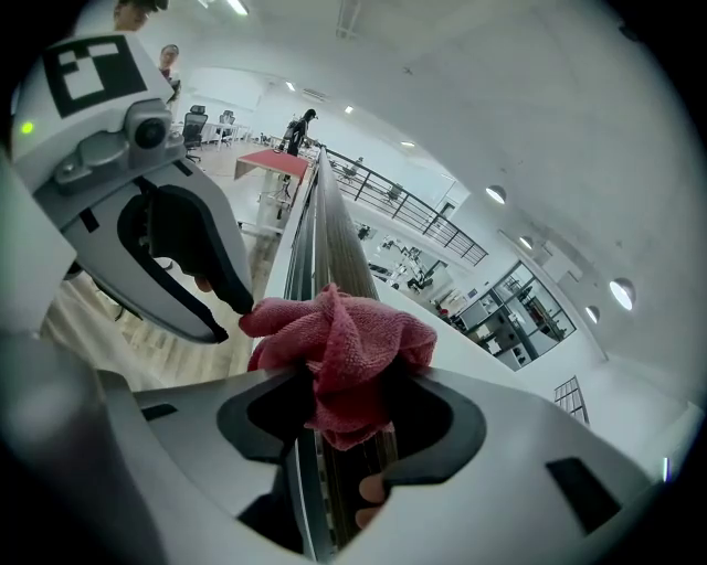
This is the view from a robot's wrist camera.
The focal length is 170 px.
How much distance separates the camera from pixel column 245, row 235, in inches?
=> 68.2 inches
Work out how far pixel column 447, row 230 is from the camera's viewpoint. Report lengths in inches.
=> 208.1 inches
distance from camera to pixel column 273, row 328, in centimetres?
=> 10.5 centimetres
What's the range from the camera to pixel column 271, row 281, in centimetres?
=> 132.7 centimetres
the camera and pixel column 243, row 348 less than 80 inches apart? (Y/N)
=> Y
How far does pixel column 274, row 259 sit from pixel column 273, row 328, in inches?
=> 62.4 inches
